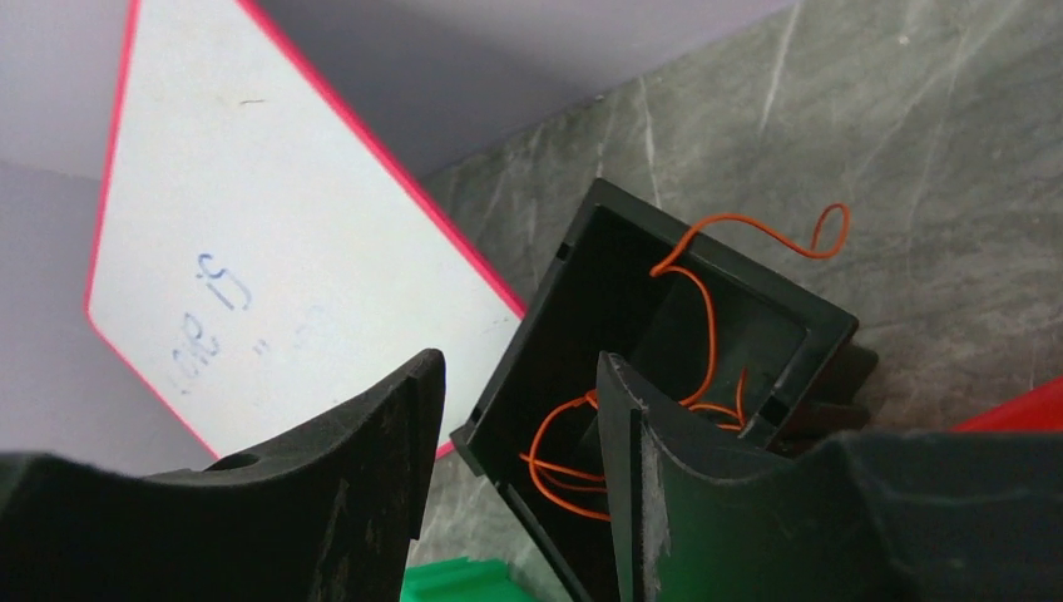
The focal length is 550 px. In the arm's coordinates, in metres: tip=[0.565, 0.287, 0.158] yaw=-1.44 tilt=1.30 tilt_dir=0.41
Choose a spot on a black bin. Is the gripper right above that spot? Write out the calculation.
Black bin: pixel (603, 307)
Spot straight below the gripper: (754, 408)
Gap right in the image ≈ -0.048 m
Gap up in the image ≈ 0.048 m
Image right, in the arm's axes = (cos(yaw), sin(yaw)) = (cos(-1.44), sin(-1.44)) = (0.130, -0.991)
Image up, in the arm's axes = (-sin(yaw), cos(yaw)) = (0.991, 0.130)
Move = gap right · image right + gap up · image up = -0.048 · (0.130, -0.991) + 0.048 · (0.991, 0.130) = (0.041, 0.054) m
New position = tip + move = (0.565, 0.287) + (0.041, 0.054) = (0.606, 0.341) m
Distance to move = √(0.041² + 0.054²) = 0.068 m
Lined up (within 0.02 m)? 0.068 ≥ 0.02, so no
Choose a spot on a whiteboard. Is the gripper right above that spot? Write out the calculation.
Whiteboard: pixel (286, 270)
Spot straight below the gripper: (754, 408)
Gap right in the image ≈ -0.224 m
Gap up in the image ≈ 0.092 m
Image right, in the arm's axes = (cos(yaw), sin(yaw)) = (cos(-1.44), sin(-1.44)) = (0.130, -0.991)
Image up, in the arm's axes = (-sin(yaw), cos(yaw)) = (0.991, 0.130)
Move = gap right · image right + gap up · image up = -0.224 · (0.130, -0.991) + 0.092 · (0.991, 0.130) = (0.062, 0.234) m
New position = tip + move = (0.565, 0.287) + (0.062, 0.234) = (0.627, 0.521) m
Distance to move = √(0.062² + 0.234²) = 0.242 m
Lined up (within 0.02 m)? 0.242 ≥ 0.02, so no
